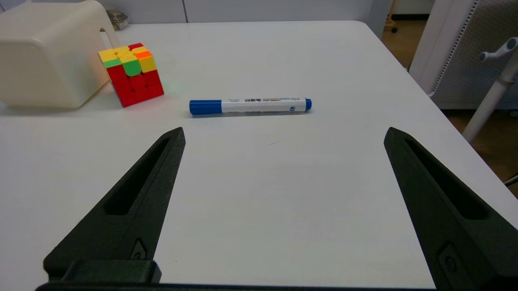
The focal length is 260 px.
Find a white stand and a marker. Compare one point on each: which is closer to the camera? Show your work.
White stand: pixel (489, 103), depth ≈ 101.1 cm
Marker: pixel (249, 105), depth ≈ 36.0 cm
Depths: 36.0 < 101.1
Answer: marker
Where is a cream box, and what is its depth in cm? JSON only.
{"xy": [50, 60], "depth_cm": 31.9}
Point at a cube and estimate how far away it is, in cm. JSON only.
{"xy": [131, 74], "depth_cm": 36.0}
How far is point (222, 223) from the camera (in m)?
0.259
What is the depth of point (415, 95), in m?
0.392
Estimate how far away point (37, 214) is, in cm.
27.2
